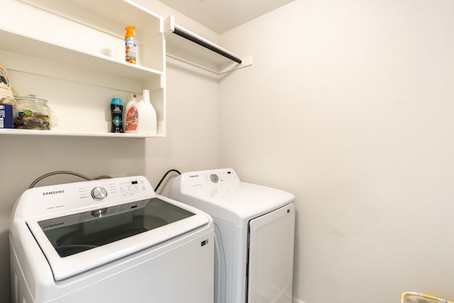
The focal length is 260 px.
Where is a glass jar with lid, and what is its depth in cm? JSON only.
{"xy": [32, 113], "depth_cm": 121.6}
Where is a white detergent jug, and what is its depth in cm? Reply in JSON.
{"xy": [140, 116], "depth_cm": 149.1}
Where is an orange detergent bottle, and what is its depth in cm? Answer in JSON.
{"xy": [130, 44], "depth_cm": 144.1}
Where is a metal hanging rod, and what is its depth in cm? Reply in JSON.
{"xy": [197, 40], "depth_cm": 174.7}
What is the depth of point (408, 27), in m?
1.370
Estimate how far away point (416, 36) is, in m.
1.352
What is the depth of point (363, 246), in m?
1.559
